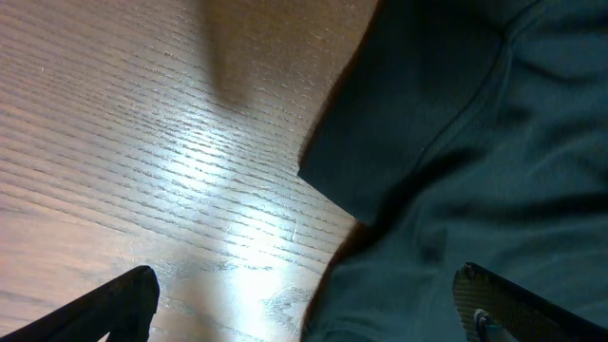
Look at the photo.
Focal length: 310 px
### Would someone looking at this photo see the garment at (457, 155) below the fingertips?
No.

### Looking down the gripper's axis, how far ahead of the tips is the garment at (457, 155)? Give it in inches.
4.0 in ahead.

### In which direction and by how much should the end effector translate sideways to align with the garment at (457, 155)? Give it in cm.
About 9.2 cm right, I think.

